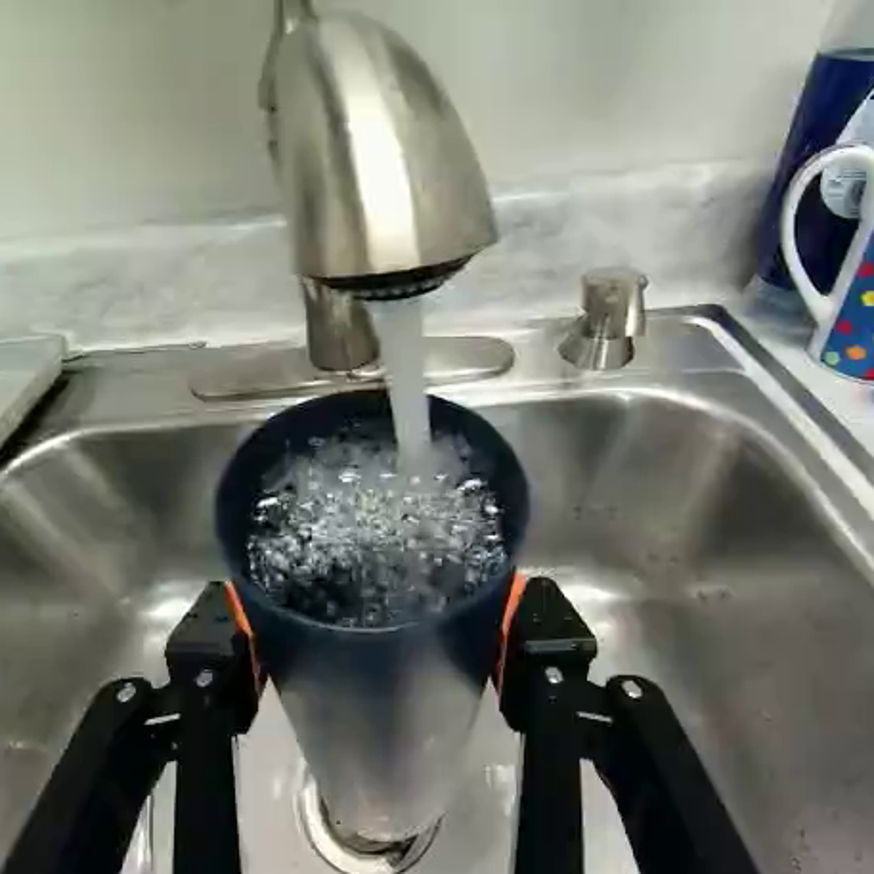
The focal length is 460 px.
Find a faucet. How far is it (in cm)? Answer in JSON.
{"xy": [385, 192], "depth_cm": 9.9}
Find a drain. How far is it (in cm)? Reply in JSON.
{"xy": [364, 859], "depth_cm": 32.2}
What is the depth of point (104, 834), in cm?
9.7
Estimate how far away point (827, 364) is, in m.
0.314
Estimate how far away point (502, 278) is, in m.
0.394
